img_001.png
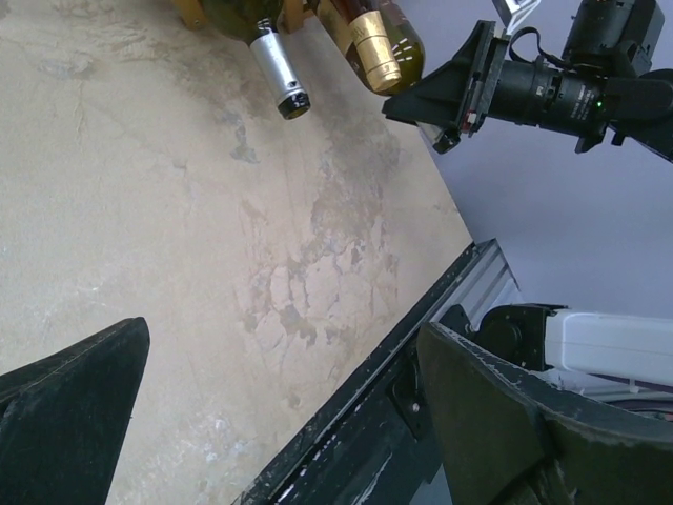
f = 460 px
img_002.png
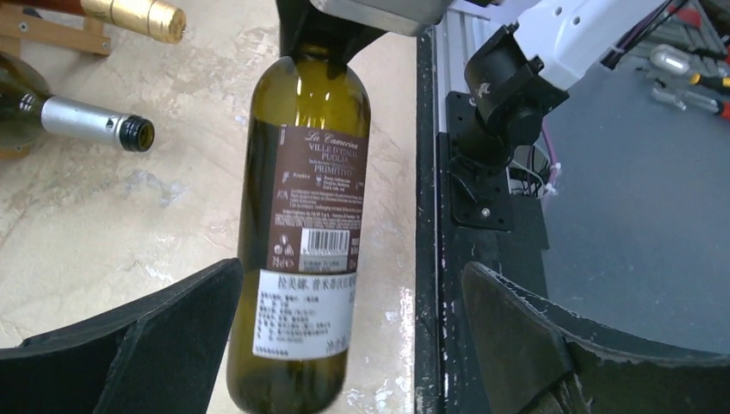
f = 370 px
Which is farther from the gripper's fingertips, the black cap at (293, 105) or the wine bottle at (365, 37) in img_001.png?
the wine bottle
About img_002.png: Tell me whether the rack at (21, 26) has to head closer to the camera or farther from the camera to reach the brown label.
closer
